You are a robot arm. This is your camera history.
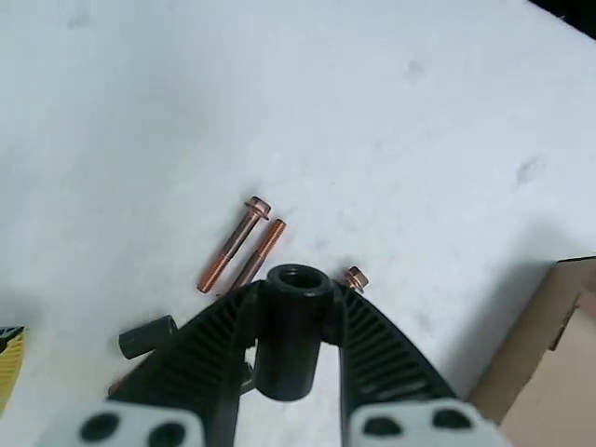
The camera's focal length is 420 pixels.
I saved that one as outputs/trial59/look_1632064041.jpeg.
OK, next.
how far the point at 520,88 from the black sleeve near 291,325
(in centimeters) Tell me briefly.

About 28.4 centimeters apart.

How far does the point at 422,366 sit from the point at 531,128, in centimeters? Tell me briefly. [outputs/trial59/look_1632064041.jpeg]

27.8 centimeters or so.

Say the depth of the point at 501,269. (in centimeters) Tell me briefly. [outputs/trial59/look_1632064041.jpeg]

29.9 centimeters, roughly.

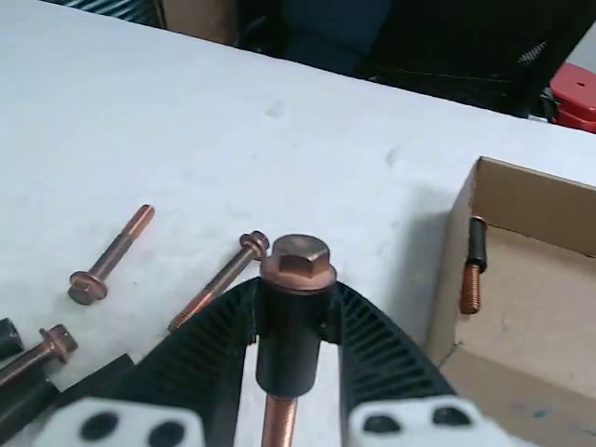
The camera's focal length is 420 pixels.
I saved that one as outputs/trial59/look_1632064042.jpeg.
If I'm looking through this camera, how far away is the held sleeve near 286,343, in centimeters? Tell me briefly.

Approximately 11.9 centimeters.

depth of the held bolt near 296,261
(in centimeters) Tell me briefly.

Roughly 11.3 centimeters from the viewpoint.

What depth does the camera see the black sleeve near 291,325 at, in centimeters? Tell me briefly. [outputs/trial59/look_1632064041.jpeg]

The depth is 11.9 centimeters.

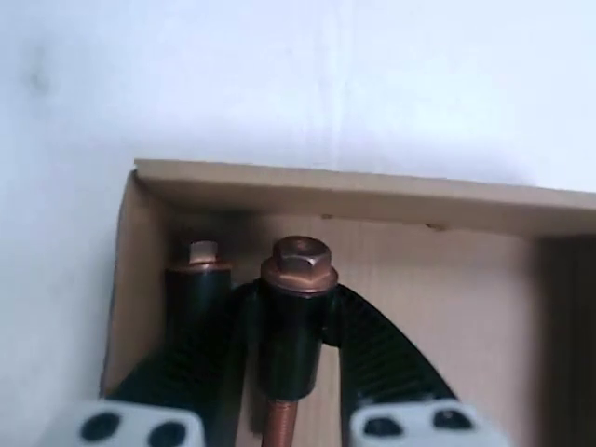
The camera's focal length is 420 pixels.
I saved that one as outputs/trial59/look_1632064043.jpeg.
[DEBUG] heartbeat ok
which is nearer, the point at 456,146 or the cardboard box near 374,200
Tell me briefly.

The cardboard box near 374,200 is closer.

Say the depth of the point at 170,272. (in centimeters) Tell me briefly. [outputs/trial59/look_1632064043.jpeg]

About 13.5 centimeters from the camera.

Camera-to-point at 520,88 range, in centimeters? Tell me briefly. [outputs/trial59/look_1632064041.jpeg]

31.2 centimeters.

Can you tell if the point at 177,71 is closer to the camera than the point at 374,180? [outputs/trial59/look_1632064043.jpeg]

no

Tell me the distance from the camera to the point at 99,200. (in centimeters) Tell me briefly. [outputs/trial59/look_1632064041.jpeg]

Somewhere near 28.1 centimeters.

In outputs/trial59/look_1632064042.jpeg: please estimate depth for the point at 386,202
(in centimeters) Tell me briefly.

It's roughly 32.6 centimeters from the lens.

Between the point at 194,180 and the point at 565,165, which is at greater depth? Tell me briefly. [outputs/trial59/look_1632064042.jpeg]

The point at 565,165.

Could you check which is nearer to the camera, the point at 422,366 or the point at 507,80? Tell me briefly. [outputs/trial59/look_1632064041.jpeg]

Pretty sure it's the point at 422,366.

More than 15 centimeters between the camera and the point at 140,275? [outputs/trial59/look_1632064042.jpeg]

yes

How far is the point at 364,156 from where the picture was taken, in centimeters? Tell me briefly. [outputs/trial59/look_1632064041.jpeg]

The point at 364,156 sits about 29.8 centimeters away.

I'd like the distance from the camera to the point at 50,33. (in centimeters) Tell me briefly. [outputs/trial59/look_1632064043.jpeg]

It's roughly 15.5 centimeters from the lens.

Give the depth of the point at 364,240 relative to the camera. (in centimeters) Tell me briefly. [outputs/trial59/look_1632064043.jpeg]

Somewhere near 15.8 centimeters.

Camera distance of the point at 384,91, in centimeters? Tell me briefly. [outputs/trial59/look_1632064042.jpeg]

About 46.2 centimeters from the camera.

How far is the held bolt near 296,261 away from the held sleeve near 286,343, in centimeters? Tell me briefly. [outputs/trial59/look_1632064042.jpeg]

Straight line: 2.5 centimeters.

